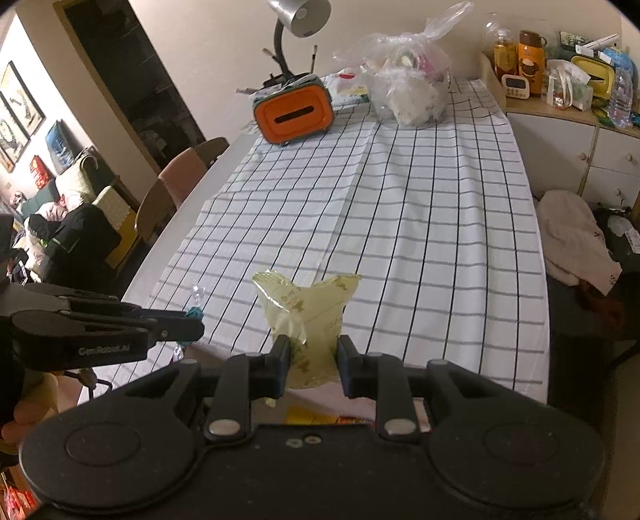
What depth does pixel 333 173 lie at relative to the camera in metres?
0.58

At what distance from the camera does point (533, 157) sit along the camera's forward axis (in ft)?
1.96

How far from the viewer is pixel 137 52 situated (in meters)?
2.07

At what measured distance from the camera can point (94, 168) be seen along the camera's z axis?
156.2 centimetres

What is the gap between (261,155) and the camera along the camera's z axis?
0.73m

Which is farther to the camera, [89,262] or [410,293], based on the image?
[89,262]

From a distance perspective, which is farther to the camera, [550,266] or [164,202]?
[164,202]

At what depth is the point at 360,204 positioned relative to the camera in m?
0.51

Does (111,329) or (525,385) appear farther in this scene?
(525,385)

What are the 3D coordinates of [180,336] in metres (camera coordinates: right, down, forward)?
(-0.100, 0.048, 0.203)

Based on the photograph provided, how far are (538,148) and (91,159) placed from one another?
2.39 m

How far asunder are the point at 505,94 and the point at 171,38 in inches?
49.10

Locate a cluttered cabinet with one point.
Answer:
[572,107]

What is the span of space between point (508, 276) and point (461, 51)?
0.81 metres

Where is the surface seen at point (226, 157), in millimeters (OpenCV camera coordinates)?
(-258, -334, 797)

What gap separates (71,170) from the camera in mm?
1534

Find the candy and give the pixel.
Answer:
(195, 313)

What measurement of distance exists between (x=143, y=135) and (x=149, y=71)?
79.6 centimetres

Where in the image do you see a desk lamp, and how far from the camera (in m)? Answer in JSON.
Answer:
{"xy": [298, 20], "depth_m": 0.545}

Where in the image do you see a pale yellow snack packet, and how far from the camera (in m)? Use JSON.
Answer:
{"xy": [309, 316], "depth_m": 0.134}

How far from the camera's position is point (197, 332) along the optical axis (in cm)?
21.6
